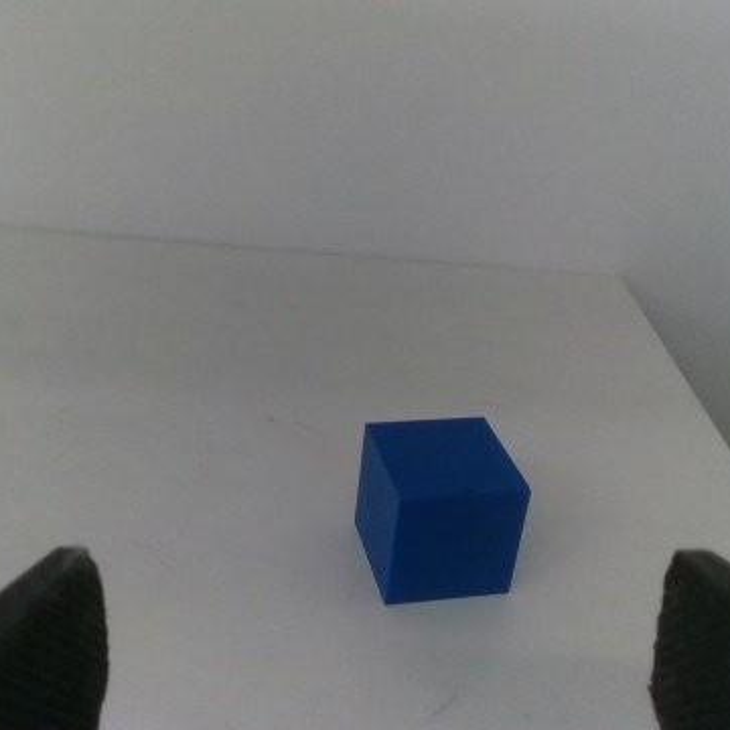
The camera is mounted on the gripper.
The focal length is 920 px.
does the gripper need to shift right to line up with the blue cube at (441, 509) Yes.
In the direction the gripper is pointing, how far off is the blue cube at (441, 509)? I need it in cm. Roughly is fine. Approximately 19 cm.
